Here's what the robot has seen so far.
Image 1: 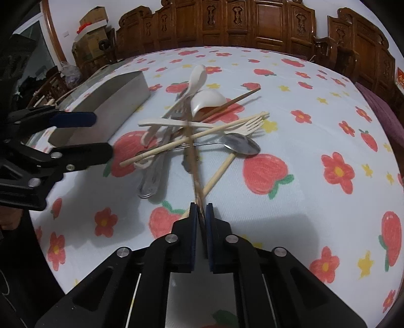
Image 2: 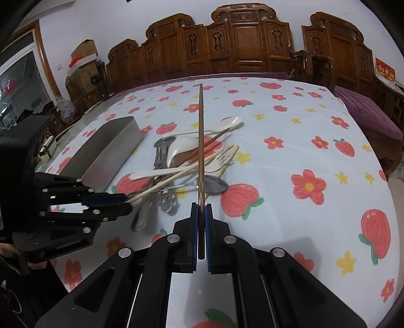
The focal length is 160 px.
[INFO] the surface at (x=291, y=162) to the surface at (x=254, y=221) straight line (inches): 4.4
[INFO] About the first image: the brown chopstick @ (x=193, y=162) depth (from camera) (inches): 6.2
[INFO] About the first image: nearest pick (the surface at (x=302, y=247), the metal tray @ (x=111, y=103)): surface at (x=302, y=247)
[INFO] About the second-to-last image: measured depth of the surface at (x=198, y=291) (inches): 3.6
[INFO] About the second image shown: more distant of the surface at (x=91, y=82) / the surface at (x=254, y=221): surface at (x=91, y=82)
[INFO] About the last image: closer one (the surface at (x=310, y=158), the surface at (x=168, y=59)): surface at (x=310, y=158)
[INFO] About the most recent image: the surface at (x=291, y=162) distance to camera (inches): 8.0
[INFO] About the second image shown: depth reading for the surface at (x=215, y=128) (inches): 11.5
